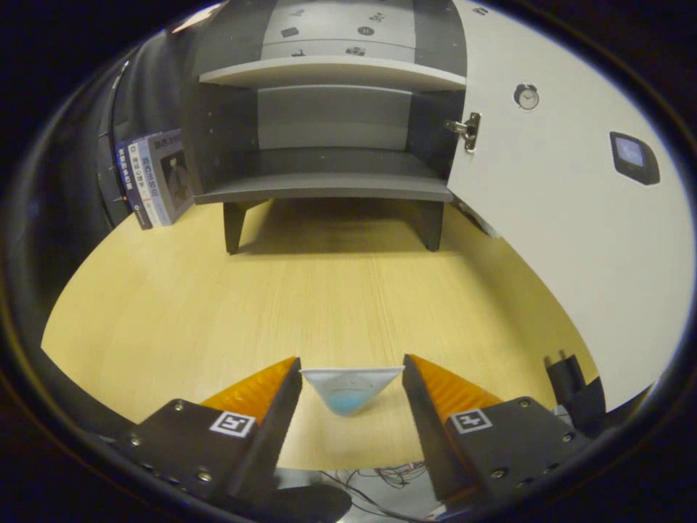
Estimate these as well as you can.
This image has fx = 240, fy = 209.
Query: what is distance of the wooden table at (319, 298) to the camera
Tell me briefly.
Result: Depth: 11.3 in.
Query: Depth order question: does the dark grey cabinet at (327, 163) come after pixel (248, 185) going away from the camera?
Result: yes
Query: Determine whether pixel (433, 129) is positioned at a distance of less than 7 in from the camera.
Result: no
